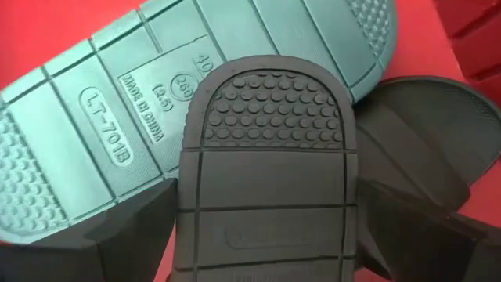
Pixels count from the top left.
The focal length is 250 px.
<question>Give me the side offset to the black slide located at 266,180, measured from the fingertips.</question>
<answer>Looks like 3 millimetres left.</answer>
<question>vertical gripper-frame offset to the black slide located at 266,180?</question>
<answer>Roughly 6 millimetres up.</answer>
